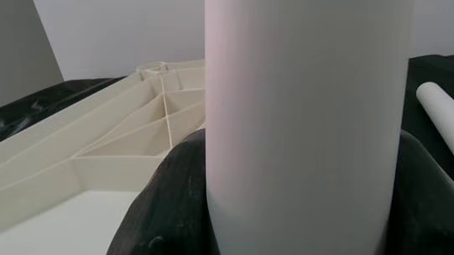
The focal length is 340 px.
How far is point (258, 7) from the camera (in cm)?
5.5
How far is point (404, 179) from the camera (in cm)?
6.2
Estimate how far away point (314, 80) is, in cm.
5.4
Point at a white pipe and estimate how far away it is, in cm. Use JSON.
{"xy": [326, 30], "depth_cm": 5.3}
